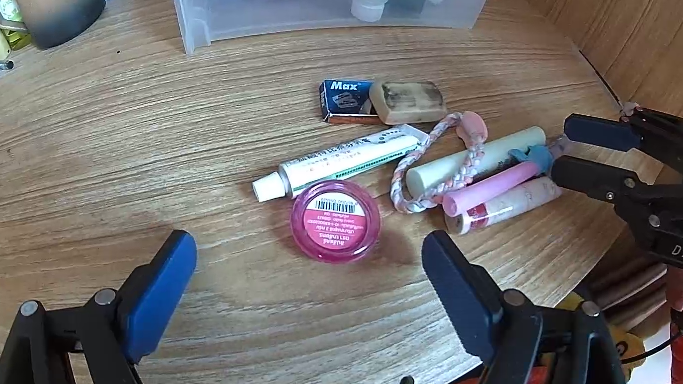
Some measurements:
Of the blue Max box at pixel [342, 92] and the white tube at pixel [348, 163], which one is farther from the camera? blue Max box
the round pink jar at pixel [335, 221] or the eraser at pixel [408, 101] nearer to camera round pink jar
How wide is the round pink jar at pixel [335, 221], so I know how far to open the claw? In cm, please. 3.6
